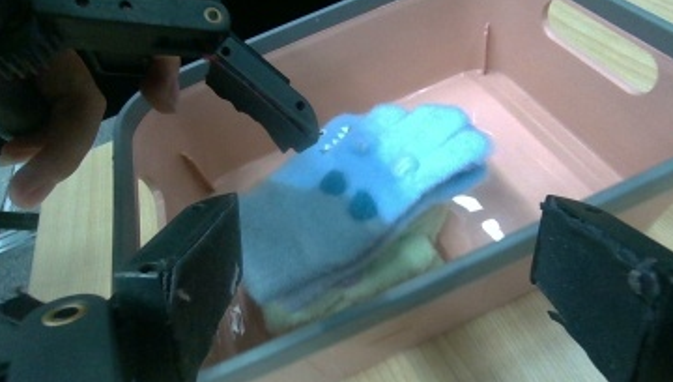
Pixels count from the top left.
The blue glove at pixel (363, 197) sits 181 millimetres from the camera.
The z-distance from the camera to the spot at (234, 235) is 82 millimetres.
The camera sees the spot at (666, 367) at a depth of 64 millimetres.
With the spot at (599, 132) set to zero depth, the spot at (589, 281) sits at -161 millimetres.
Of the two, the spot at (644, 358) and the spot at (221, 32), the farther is the spot at (221, 32).
